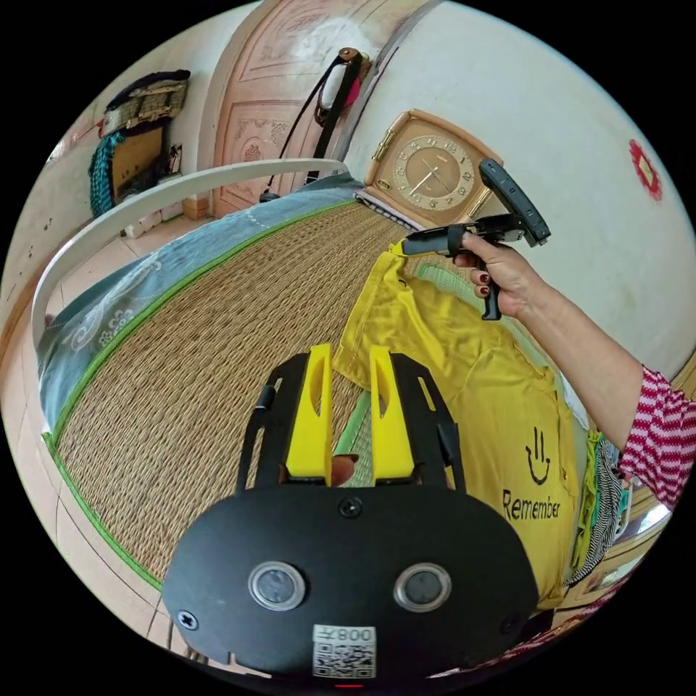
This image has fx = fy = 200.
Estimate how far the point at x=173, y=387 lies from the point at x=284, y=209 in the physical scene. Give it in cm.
Approximately 35.6 cm.

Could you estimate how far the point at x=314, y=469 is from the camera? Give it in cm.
Depth: 6.1 cm.

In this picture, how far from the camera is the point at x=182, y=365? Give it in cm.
It's about 14.2 cm away.

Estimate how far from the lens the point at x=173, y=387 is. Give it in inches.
Around 5.1 in.

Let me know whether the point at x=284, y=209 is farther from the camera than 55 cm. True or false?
false

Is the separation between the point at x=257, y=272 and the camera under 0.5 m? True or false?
true

